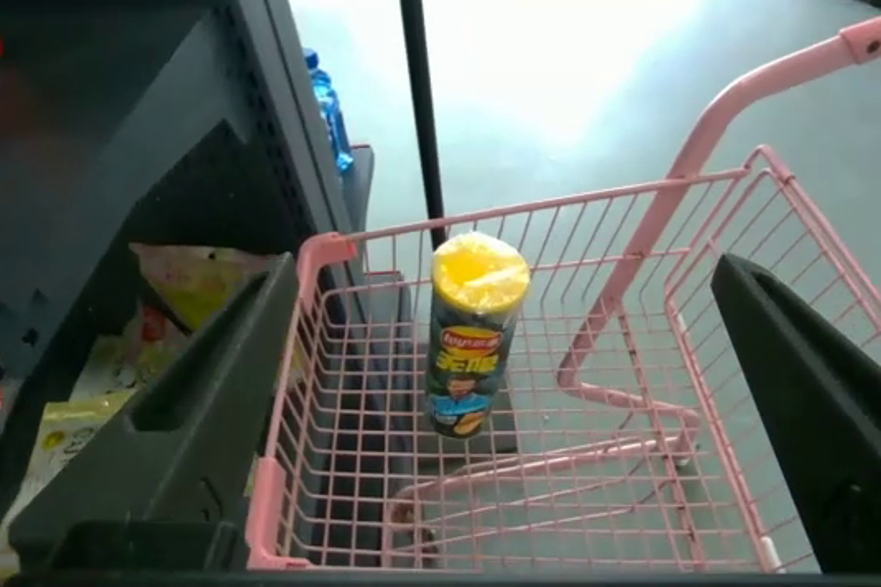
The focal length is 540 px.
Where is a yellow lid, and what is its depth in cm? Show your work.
Position in the image: (480, 268)
Edges: (433, 272), (528, 272)
Size in the image = 528 - 433 = 95 px
Physical size ≈ 6.2 cm
Depth = focal length · physical size / size in the image = 540 · 6.2 / 95 = 35.2 cm
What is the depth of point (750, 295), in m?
0.105
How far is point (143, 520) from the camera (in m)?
0.063
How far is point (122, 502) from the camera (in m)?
0.064
